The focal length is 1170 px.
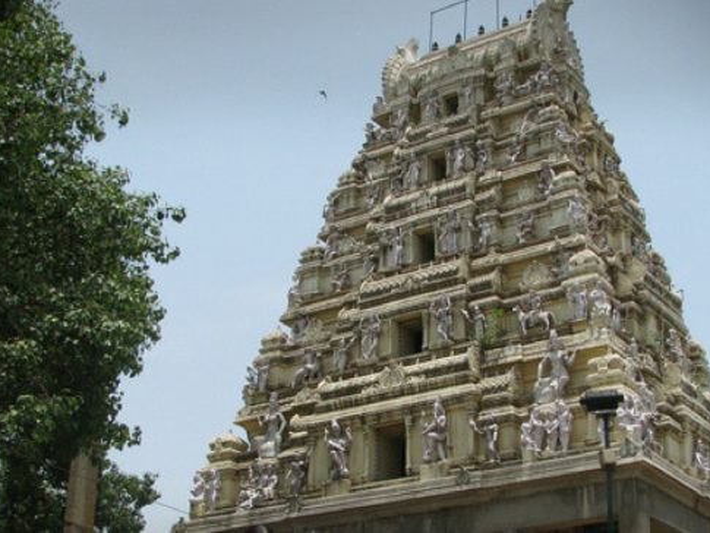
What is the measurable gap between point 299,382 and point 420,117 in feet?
34.9

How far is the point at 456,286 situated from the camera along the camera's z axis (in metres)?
33.7

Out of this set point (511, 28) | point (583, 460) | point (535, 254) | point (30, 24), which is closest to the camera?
point (30, 24)

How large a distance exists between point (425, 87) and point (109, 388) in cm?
2118

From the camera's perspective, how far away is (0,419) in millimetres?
20044

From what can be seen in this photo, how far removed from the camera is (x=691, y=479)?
29658mm

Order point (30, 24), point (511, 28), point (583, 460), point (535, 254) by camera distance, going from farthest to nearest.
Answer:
1. point (511, 28)
2. point (535, 254)
3. point (583, 460)
4. point (30, 24)

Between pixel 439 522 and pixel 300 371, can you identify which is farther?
pixel 300 371

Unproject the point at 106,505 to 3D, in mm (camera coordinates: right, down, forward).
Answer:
(-7749, 7457, 36042)

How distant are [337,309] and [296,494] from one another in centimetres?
648

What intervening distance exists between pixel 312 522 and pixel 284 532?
1038mm

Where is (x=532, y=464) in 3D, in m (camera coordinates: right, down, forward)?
(4.35, 4.87, 28.81)

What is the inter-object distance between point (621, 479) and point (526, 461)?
2486mm

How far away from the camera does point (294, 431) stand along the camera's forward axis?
3396 cm

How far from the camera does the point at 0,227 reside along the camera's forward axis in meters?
20.6

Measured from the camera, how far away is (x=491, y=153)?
37036mm

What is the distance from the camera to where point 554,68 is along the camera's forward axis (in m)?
38.2

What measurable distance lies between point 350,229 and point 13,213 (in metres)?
18.7

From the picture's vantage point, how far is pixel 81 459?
85.2 ft

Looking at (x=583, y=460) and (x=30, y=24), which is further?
(x=583, y=460)

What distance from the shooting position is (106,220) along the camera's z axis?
2215 cm

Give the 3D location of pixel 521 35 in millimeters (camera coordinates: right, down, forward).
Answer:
(5650, -7814, 39746)

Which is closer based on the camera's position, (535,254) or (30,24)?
(30,24)
